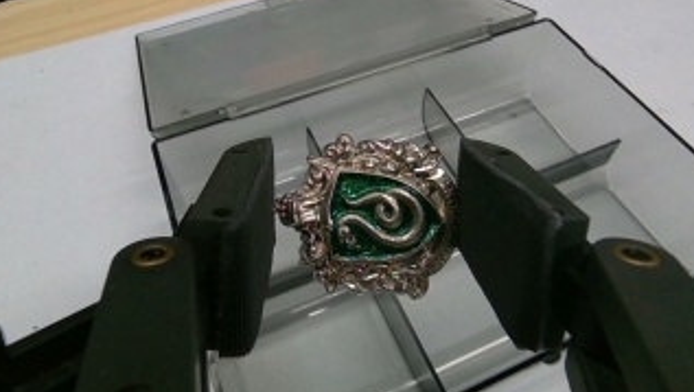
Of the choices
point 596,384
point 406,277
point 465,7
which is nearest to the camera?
point 596,384

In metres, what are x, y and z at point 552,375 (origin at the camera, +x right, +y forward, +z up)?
(0.074, 0.175, -0.064)

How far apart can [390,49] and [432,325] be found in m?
0.138

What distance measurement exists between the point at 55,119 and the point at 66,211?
2.35 inches

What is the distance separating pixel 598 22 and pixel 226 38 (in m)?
0.219

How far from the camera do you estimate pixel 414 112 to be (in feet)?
0.764

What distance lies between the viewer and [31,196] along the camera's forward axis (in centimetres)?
21.3

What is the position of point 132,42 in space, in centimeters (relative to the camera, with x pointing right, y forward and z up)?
(-12.6, 27.1, 9.0)

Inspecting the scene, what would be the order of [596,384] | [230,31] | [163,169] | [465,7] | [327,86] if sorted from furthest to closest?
[230,31]
[465,7]
[327,86]
[163,169]
[596,384]

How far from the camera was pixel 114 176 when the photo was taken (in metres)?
0.220

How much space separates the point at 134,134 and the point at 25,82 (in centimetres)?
8.0

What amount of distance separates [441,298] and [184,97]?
0.142 meters

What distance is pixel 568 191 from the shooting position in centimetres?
21.3

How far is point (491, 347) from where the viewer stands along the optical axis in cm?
17.9

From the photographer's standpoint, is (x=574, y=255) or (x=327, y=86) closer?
(x=574, y=255)

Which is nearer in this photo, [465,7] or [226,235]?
[226,235]

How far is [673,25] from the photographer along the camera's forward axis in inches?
10.95

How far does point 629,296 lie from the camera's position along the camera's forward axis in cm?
6.0

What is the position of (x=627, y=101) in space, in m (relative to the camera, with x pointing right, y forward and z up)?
(0.112, 0.191, 0.038)

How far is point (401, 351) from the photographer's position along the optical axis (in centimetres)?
17.6

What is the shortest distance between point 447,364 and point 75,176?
184 mm

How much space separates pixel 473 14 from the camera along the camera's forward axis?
0.753 feet

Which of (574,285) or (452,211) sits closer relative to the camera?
(574,285)
